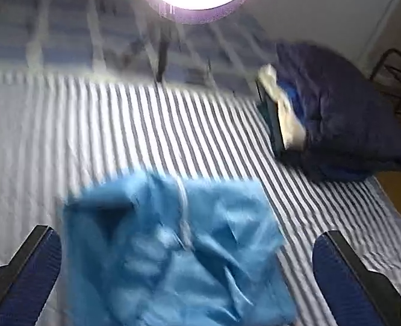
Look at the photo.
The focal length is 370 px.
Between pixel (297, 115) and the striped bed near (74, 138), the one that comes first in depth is the striped bed near (74, 138).
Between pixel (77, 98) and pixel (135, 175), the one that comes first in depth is pixel (135, 175).
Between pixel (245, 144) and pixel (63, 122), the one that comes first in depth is pixel (63, 122).
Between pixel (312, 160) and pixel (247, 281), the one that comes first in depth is pixel (247, 281).
